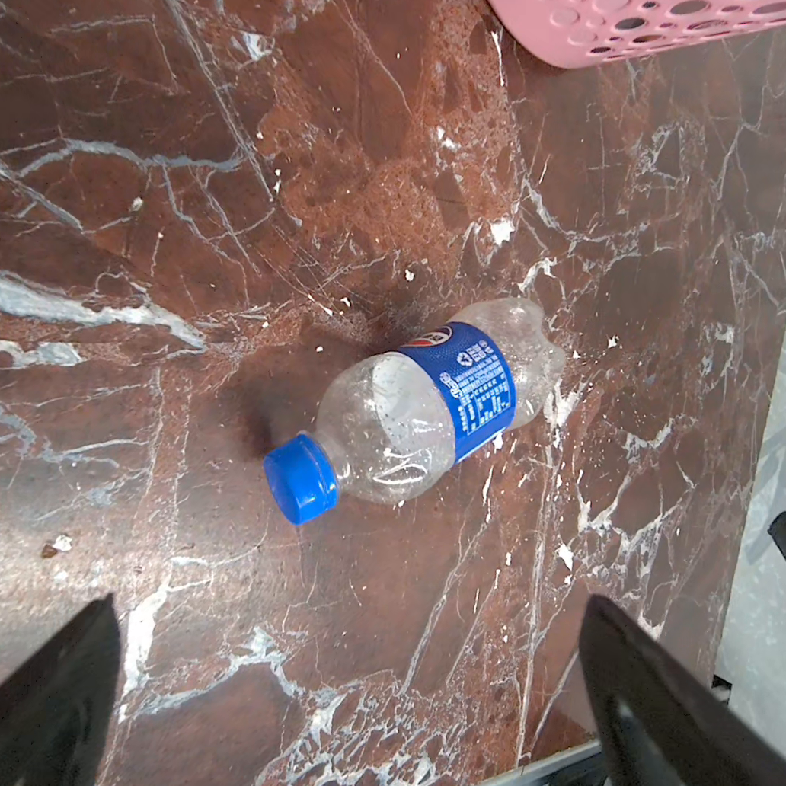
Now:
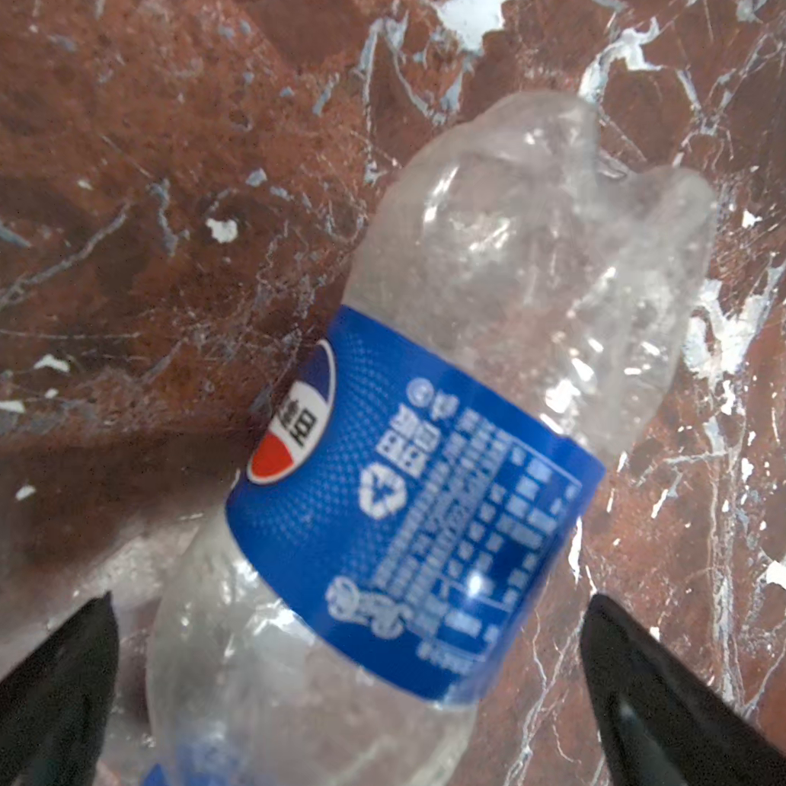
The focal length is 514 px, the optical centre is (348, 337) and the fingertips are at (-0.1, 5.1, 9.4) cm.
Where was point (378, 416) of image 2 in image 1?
[468, 343]
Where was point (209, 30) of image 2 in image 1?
[426, 205]
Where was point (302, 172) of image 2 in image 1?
[437, 265]
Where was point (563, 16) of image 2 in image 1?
[527, 244]
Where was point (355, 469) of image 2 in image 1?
[458, 351]
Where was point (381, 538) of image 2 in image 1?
[461, 369]
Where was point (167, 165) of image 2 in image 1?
[401, 245]
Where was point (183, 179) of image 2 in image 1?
[404, 252]
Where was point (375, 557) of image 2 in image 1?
[457, 373]
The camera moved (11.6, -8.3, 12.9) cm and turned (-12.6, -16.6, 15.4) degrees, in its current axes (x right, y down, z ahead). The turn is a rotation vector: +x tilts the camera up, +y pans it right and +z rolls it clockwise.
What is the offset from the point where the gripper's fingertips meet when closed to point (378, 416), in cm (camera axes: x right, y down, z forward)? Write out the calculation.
In image 1: (468, 343)
Lens distortion: small
With the camera's turn undone = (468, 343) rotated by (12.6, 16.6, -15.4) degrees = (627, 163)
Disparity in y = 163 − 416 = -253 px
Pixels from centre = 163 − 337 = -174 px
Depth = (focal length × move down − pixels from centre × move ahead) / disparity = (514 × (-8.3) − (-174) × 12.9) / (-253) = (-4266.2 − (-2244.6)) / (-253) = -2021.6 / (-253) = 8.0 cm
Right of the camera = (x − centre x) × depth / focal length = (378 − 348) × 8.0 / 514 = 0.5 cm
Down from the camera = (y − centre y) × depth / focal length = (416 − 337) × 8.0 / 514 = 1.2 cm
Offset = (right, down, depth) − fingertips = (0.5, 1.2, 8.0) − (-0.1, 5.1, 9.4) = (0.6, -3.9, -1.4) cm
Is that point where the fingertips would close? no
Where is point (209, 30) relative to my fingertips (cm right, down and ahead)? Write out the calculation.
In image 1: (426, 205)
Lens distortion: small
With the camera's turn undone = (426, 205) rotated by (12.6, 16.6, -15.4) degrees = (541, 16)
Disparity in x = 541 − 209 = 332 px
Pixels from centre = 541 − 348 = 193 px
Depth = (focal length × move right − pixels from centre × move ahead) / disparity = (514 × 11.6 − 193 × 12.9) / 332 = (5962.4 − 2489.7) / 332 = 3472.7 / 332 = 10.5 cm
Right of the camera ≈ -2.9 cm
Down from the camera ≈ -5.9 cm
Offset = (right, down, depth) − fingertips = (-2.9, -5.9, 10.5) − (-0.1, 5.1, 9.4) = (-2.8, -11.0, 1.1) cm
Is that point where the fingertips would close? no
